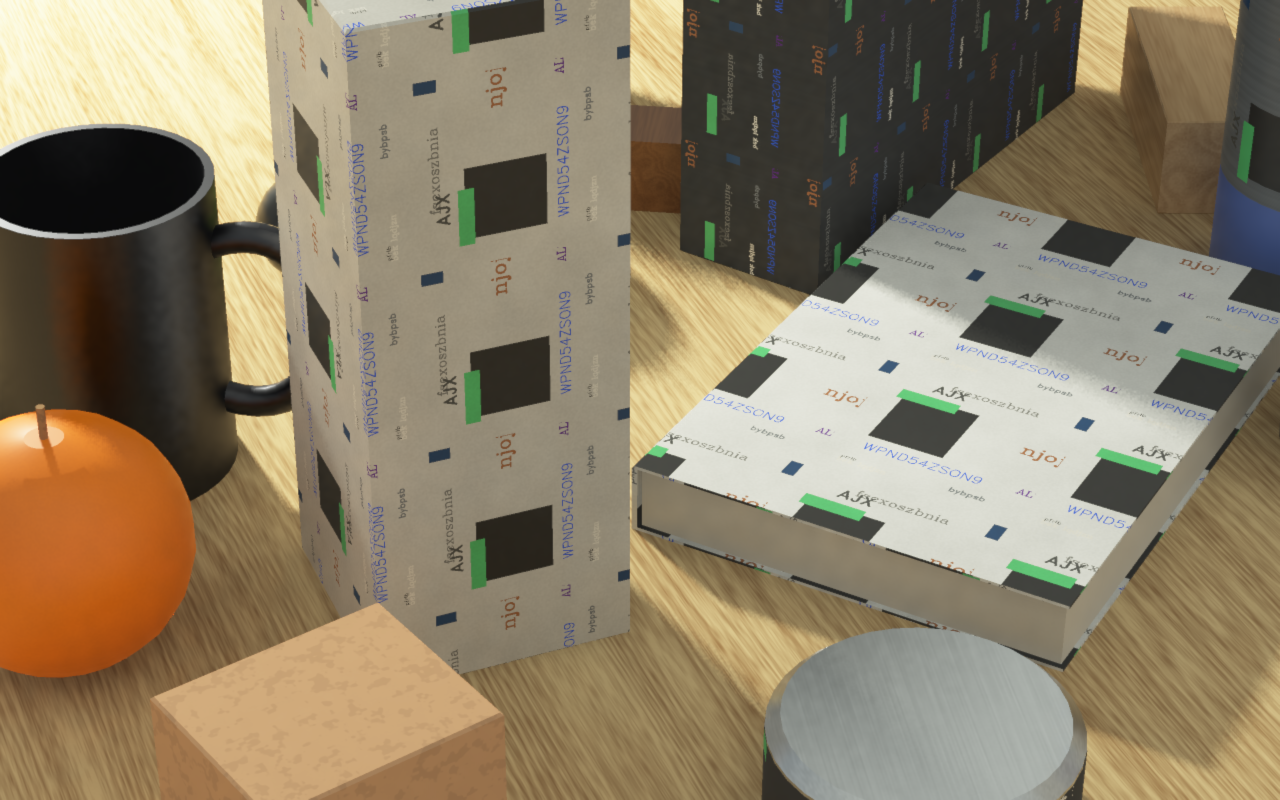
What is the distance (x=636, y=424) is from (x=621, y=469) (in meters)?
0.128

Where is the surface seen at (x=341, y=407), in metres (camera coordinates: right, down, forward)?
(-0.082, 0.002, 0.801)

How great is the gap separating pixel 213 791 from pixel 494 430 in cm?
13.7

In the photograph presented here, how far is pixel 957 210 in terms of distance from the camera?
102.0 cm

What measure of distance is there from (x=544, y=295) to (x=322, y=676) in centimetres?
12.1

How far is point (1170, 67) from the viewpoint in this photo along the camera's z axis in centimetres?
108.4

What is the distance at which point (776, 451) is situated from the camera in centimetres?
89.1

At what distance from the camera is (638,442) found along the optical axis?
36.92 inches

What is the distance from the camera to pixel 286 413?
3.122 ft

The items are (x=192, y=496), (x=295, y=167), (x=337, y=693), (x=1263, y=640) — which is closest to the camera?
(x=337, y=693)

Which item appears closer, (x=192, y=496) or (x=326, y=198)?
(x=326, y=198)

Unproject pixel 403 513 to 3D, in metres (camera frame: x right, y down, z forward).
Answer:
(-0.065, 0.031, 0.797)

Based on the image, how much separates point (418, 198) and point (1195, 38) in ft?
1.493

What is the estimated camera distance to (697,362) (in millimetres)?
979

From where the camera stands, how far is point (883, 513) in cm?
86.3

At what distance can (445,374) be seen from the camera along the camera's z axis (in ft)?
2.556

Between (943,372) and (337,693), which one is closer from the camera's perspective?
(337,693)
